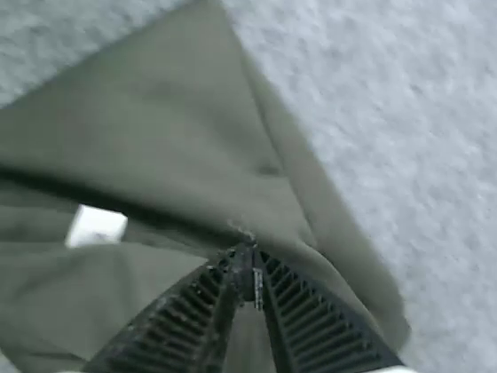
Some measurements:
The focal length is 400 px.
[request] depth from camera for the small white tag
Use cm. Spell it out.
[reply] fifteen centimetres
